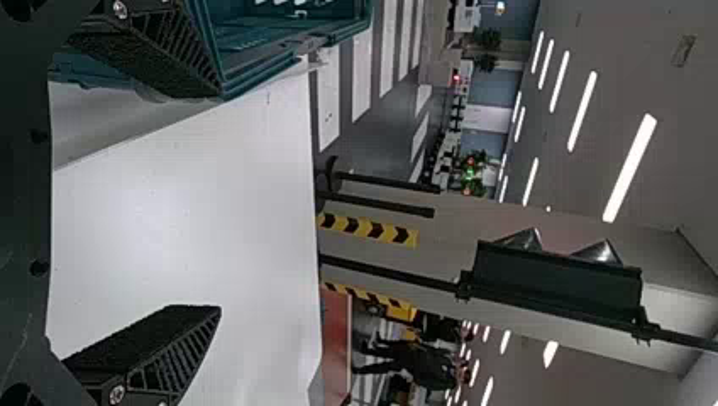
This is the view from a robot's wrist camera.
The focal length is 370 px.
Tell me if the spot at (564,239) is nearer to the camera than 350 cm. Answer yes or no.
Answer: Yes
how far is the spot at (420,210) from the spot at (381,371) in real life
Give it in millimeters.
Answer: About 3968 mm
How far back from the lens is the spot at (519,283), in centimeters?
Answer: About 175.6 cm
